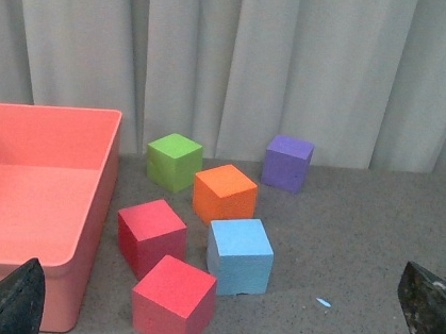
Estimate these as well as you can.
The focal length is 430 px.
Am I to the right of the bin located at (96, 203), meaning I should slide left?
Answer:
yes
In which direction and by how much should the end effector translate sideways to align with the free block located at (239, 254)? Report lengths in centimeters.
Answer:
Approximately 5.5 centimeters to the right.
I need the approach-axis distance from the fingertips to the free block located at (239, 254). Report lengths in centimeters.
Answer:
About 27.6 centimeters along the axis.
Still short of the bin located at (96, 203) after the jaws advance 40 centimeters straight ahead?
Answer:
no
